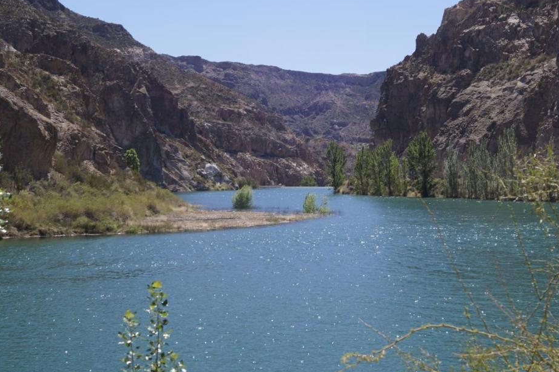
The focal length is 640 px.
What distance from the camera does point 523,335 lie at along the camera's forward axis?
11.4ft

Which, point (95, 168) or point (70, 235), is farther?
point (95, 168)

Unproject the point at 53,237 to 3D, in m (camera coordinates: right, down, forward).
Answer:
(-14.02, 3.23, 39.76)

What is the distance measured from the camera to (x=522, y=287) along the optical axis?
2181 cm

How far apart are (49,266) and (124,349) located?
14.3 metres

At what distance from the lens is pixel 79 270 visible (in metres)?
27.8

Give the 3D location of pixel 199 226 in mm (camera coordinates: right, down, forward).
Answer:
(-6002, 3076, 47901)

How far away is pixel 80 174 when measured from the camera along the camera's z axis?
52057 millimetres

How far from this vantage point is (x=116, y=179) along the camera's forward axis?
2395 inches

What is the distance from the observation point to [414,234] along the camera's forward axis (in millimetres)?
41602

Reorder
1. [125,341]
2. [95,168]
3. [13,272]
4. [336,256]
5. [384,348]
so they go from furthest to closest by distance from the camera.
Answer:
[95,168]
[336,256]
[13,272]
[125,341]
[384,348]

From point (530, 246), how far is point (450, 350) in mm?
19255

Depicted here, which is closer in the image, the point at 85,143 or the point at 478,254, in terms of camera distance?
the point at 478,254

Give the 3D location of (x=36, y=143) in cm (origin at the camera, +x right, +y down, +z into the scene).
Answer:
(-1745, -306, 4607)

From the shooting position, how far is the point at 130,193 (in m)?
58.1

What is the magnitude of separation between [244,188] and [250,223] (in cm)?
2448

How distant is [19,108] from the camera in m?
45.6

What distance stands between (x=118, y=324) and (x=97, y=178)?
1507 inches

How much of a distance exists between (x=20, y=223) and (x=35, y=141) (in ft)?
28.2

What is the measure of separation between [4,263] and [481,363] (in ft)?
94.2

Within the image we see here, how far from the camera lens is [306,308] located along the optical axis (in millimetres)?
20327

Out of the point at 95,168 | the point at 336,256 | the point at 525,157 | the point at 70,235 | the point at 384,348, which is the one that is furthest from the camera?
the point at 95,168

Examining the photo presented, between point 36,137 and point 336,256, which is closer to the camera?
point 336,256
